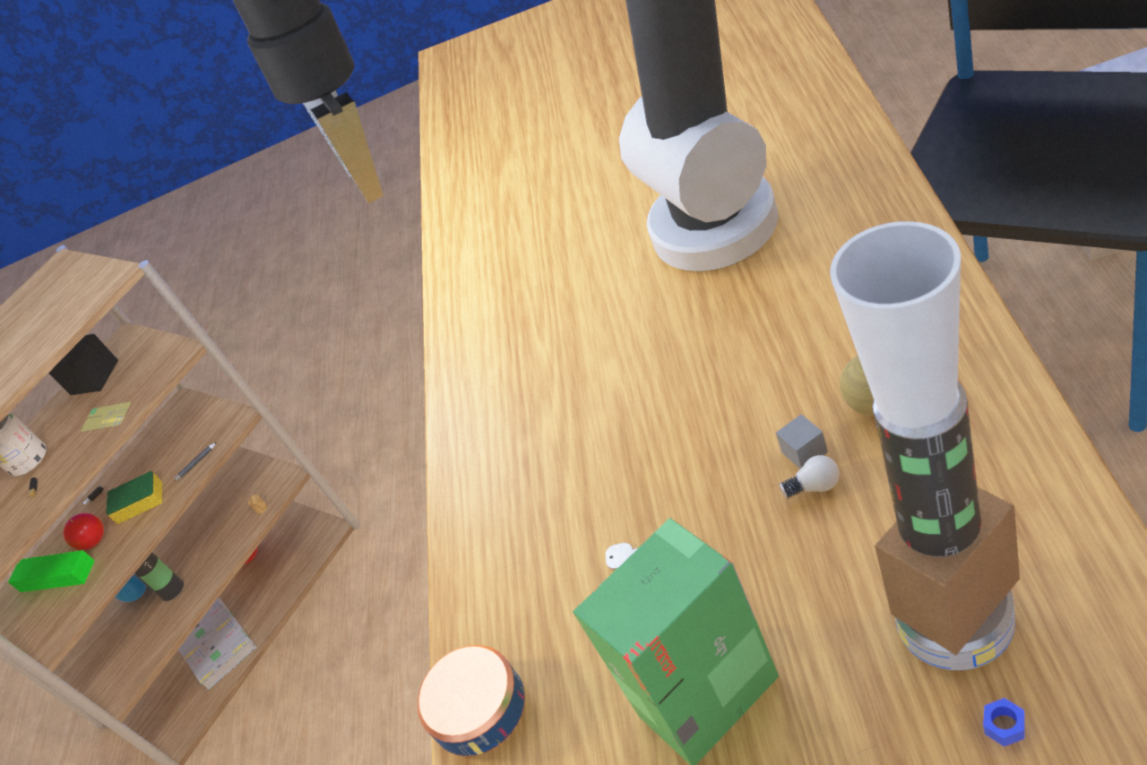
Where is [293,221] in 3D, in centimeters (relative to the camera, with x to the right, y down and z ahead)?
(-87.4, -50.2, 335.7)

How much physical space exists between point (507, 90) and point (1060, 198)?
0.885m

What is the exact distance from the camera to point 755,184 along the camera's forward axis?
1128 mm

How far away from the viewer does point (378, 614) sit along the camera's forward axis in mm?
2193

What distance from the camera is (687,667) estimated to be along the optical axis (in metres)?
0.739

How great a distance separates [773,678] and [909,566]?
0.167m

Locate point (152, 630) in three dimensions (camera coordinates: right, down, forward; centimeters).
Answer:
(-81.2, 47.8, 207.6)

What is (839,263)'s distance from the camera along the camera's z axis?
577 millimetres

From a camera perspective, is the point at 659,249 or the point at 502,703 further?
the point at 659,249

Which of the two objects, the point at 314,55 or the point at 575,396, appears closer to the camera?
the point at 314,55

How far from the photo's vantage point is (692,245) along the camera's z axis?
1.153 metres

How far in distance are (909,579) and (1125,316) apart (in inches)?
63.38

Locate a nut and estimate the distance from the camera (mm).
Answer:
(1006,710), 749 mm

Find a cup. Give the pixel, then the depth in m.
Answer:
[908,331], 0.553 m

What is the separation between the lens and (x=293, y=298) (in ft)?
10.067

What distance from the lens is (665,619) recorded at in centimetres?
70.6

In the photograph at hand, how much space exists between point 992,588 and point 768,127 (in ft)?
2.370

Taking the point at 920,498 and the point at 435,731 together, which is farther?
the point at 435,731

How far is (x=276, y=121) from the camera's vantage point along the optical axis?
12.137 ft
